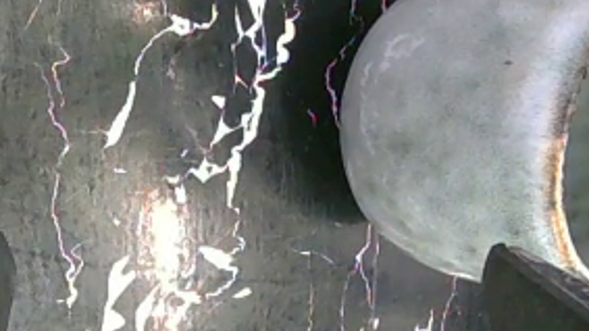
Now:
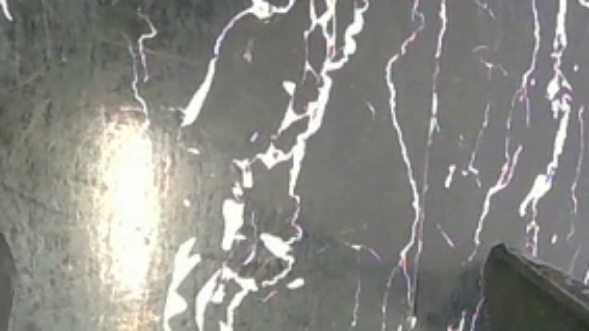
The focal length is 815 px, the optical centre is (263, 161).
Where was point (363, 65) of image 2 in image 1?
[298, 73]
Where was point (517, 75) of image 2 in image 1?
hidden
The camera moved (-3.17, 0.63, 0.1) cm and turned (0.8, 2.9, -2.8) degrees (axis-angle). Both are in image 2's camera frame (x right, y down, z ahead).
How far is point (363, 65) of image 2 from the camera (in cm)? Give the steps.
Same point in image 1: (298, 73)
Lens distortion: small
With the camera's turn undone = (298, 73) rotated by (-0.8, -2.9, 2.8) degrees = (261, 85)
Disparity in x = 261 - 363 = -102 px
Pixels from centre = 261 - 263 = -2 px
Depth = (focal length × move right - pixels from centre × move ahead) / disparity = (815 × (-3.17) - (-2) × 0.1) / (-102) = (-2583.55 - (-0.2)) / (-102) = -2583.35 / (-102) = 25.3 cm
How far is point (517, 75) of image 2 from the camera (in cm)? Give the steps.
Same point in image 1: hidden, so can't triangulate
Estimated depth ≈ 31.0 cm
